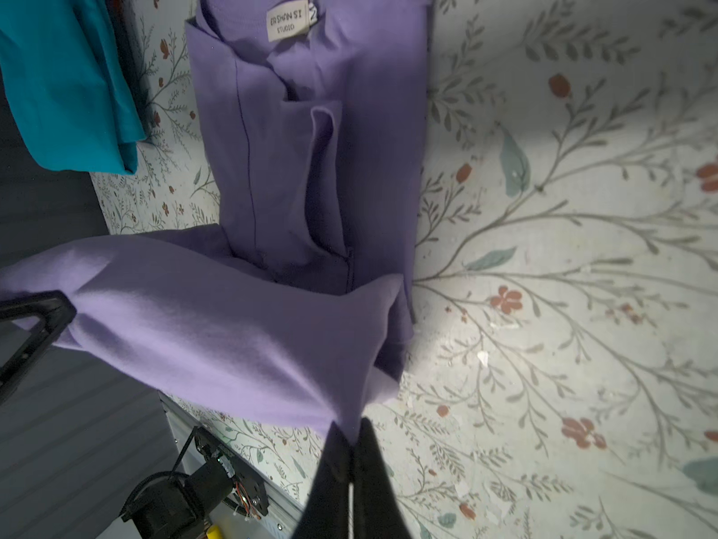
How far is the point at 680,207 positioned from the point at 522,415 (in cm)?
12.3

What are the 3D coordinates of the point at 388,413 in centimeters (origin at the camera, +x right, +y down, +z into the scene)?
(2.4, 11.0, 25.0)

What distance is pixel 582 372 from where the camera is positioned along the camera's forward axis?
0.15 metres

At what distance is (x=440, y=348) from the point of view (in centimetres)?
20.1

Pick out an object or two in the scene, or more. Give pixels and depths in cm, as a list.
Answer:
- folded teal t-shirt [63,84]: 29.6 cm

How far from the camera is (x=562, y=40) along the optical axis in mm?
122

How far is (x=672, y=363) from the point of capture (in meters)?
0.13

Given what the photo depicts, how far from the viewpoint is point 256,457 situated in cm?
45.4

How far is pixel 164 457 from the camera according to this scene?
0.74 metres

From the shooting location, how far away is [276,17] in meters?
0.19

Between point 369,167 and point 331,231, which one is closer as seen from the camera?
point 369,167

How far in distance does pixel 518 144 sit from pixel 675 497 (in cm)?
17.3

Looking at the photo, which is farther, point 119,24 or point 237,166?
point 119,24

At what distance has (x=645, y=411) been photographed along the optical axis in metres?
0.14

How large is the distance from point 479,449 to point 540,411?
0.06 m

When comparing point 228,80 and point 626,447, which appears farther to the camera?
point 228,80

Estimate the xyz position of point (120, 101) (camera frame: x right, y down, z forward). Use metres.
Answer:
(-0.250, -0.165, 0.309)

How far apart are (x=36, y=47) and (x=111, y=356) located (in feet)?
1.16
